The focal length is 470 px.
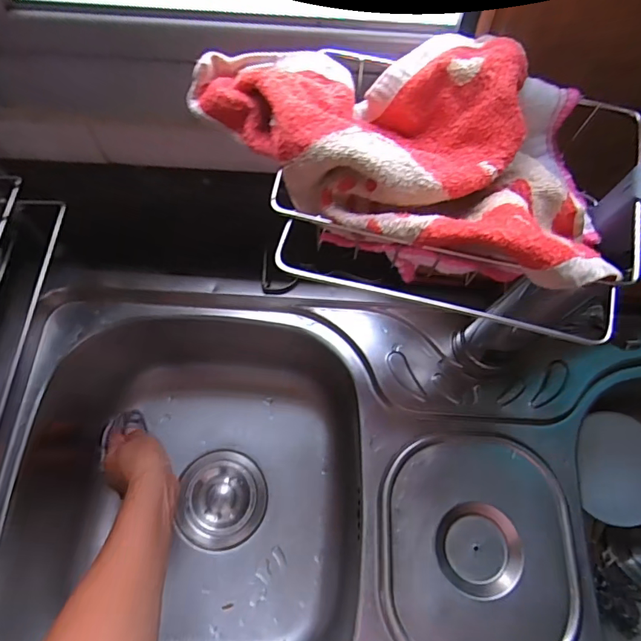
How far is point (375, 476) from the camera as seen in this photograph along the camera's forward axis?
43.2 centimetres

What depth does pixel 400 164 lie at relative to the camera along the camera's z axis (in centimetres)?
21.3

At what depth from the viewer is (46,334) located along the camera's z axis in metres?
0.475

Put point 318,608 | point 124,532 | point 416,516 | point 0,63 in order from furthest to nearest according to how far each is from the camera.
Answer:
point 318,608
point 416,516
point 124,532
point 0,63

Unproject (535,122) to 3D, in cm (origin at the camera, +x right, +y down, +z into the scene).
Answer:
(11.6, -10.7, 25.4)

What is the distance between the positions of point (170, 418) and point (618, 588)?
0.547 m

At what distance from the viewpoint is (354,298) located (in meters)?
0.483

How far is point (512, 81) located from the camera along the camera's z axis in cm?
21.8

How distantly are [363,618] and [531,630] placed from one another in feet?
0.447

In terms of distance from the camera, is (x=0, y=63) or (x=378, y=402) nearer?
(x=0, y=63)

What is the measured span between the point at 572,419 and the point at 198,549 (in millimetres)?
434

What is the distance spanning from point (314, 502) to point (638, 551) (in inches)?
14.80

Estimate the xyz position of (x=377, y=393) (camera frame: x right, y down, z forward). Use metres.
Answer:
(0.055, 0.071, 0.459)

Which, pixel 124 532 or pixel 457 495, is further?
pixel 457 495

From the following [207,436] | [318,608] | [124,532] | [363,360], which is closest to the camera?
[124,532]

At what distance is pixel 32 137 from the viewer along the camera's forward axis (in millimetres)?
396

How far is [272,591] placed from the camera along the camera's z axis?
53.7cm

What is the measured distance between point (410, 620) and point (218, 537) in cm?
26.3

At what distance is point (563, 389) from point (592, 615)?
0.190m

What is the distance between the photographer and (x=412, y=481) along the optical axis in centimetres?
42.8

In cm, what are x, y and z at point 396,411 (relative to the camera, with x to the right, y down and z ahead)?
(7.3, 8.7, 45.2)

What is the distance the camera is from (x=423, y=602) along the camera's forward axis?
1.283 ft

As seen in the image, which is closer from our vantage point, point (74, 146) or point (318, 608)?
point (74, 146)
